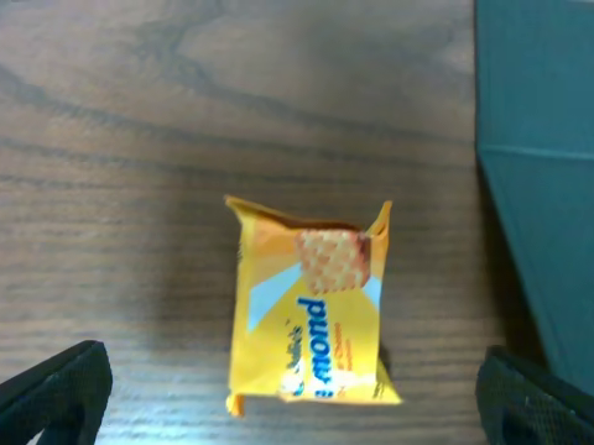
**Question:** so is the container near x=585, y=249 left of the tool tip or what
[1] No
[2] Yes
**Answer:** [1]

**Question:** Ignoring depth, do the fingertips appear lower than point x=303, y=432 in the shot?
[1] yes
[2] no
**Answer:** [2]

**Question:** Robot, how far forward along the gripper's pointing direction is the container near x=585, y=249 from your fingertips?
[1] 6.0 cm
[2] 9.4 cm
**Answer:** [1]

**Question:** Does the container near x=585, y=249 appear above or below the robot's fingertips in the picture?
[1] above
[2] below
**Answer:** [1]

